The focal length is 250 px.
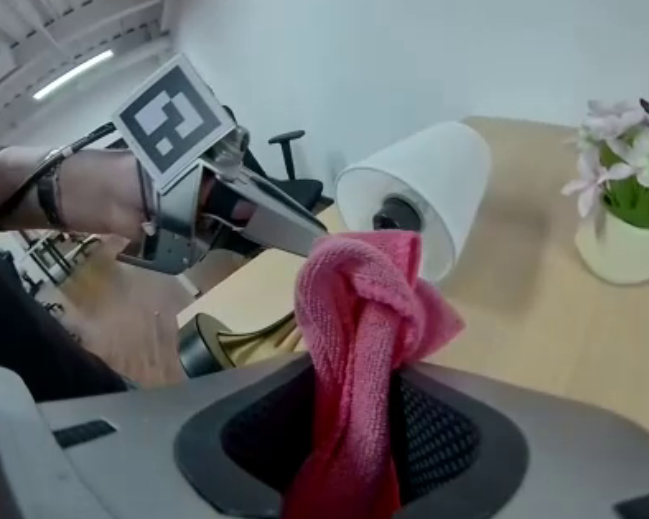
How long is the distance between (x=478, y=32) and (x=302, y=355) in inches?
36.92

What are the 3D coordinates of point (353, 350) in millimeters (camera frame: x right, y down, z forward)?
(11, 36, 96)

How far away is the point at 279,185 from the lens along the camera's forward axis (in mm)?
1470

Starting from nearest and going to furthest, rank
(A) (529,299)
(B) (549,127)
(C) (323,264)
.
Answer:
(C) (323,264) < (A) (529,299) < (B) (549,127)

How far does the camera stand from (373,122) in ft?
3.554

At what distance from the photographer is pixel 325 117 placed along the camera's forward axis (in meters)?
1.337

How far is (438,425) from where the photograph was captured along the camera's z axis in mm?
67

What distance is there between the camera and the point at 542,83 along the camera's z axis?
0.437 metres

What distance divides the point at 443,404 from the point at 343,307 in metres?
0.051

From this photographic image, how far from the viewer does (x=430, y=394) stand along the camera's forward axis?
7.2 centimetres

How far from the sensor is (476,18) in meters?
0.452

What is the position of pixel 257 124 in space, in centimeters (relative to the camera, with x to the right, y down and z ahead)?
(-64.4, -123.2, 208.5)

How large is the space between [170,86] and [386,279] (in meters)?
0.173

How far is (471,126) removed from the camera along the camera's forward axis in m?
0.611

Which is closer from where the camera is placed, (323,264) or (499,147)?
(323,264)

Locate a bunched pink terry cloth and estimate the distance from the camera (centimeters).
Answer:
(361, 302), 10.0 centimeters

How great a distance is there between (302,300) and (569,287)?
1.006 ft

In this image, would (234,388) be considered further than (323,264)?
No
